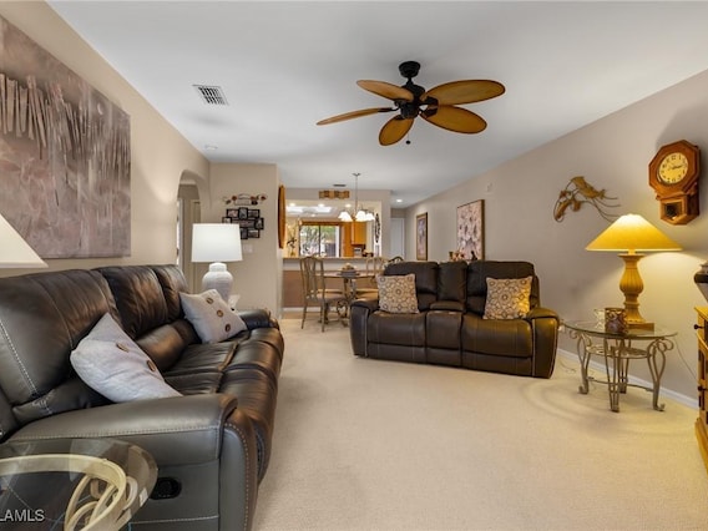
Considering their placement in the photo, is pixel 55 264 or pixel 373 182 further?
pixel 373 182

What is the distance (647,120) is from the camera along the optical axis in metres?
3.08

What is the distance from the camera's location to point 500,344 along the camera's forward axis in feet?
11.4

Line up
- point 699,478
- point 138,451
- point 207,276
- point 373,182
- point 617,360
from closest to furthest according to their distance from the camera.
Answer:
1. point 138,451
2. point 699,478
3. point 617,360
4. point 207,276
5. point 373,182

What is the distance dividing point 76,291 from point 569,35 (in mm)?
2898

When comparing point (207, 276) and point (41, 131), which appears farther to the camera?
point (207, 276)

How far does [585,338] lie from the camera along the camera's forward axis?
321 centimetres

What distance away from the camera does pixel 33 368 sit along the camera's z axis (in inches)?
51.2

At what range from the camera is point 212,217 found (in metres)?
5.28

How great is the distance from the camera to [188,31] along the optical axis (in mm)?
2196

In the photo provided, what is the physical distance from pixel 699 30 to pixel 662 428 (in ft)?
7.76

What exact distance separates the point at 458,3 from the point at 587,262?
2846 millimetres

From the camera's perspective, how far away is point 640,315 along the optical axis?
296 centimetres

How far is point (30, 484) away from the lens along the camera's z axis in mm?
1003

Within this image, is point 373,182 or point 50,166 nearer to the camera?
point 50,166

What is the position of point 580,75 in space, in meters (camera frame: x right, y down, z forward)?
(1.60, -1.34, 2.70)

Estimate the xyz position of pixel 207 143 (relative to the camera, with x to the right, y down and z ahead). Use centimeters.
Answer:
(-165, -137, 437)

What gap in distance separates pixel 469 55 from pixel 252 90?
5.22ft

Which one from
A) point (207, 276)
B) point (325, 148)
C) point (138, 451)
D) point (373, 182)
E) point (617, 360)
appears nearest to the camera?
point (138, 451)

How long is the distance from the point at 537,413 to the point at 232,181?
14.8 feet

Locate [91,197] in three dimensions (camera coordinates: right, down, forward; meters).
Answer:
(-1.57, -0.41, 2.33)

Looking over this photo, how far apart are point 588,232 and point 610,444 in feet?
7.29

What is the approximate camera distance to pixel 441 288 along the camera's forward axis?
4.27 metres
